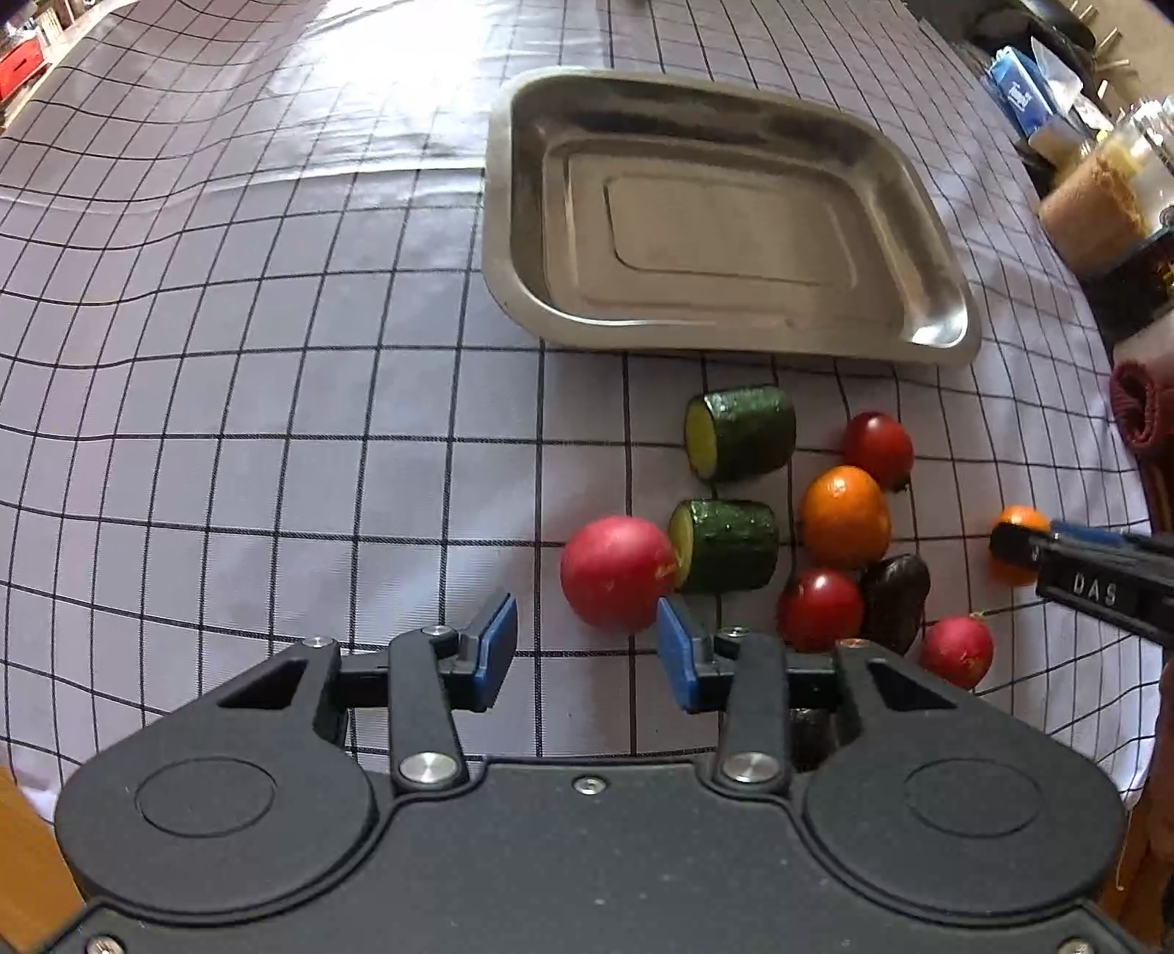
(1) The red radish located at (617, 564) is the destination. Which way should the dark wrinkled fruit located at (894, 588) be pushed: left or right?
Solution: left
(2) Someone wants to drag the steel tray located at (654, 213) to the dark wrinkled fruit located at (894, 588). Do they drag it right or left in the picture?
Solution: right
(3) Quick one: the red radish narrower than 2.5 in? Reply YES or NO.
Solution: YES
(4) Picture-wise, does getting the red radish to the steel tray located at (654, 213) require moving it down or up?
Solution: up
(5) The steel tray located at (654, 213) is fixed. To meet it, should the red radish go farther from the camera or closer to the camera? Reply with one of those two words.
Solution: farther
